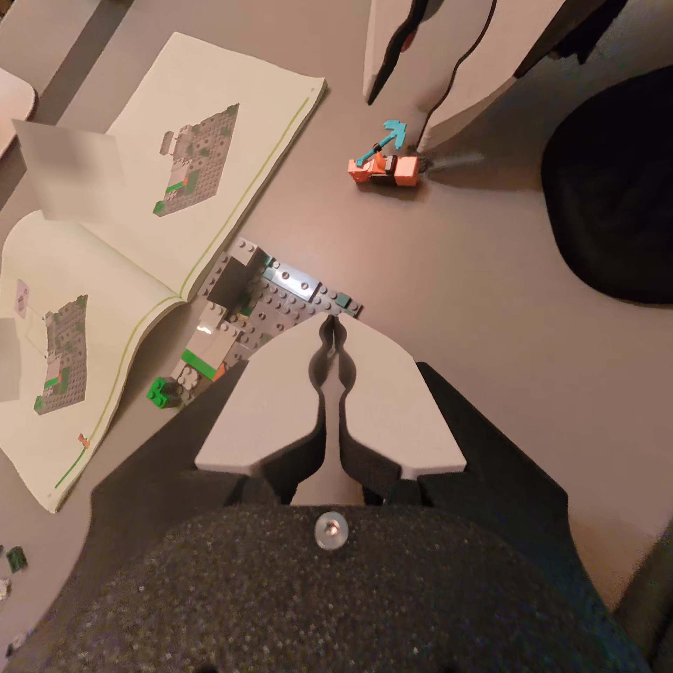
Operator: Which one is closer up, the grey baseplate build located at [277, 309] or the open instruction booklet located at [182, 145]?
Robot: That would be the grey baseplate build.
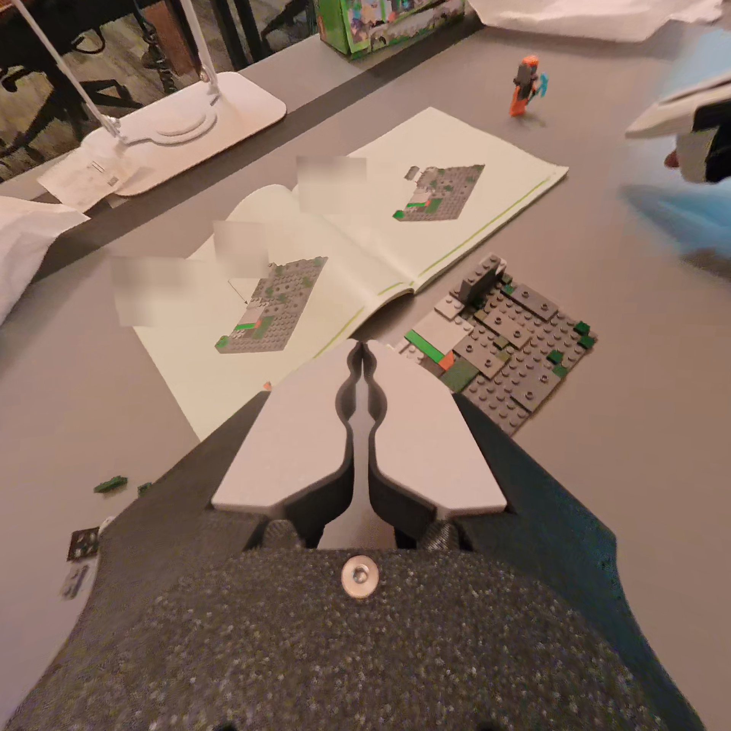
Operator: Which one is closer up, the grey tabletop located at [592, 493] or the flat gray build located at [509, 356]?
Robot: That would be the grey tabletop.
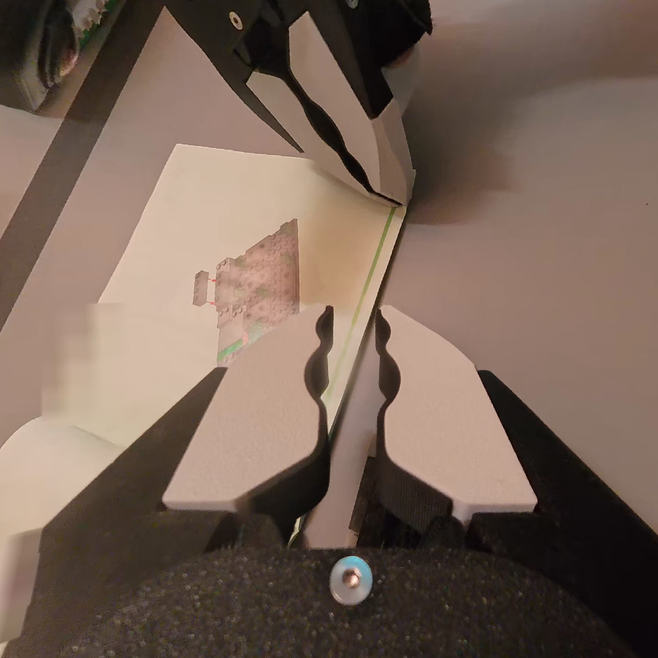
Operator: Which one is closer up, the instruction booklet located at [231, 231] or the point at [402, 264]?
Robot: That would be the point at [402, 264].
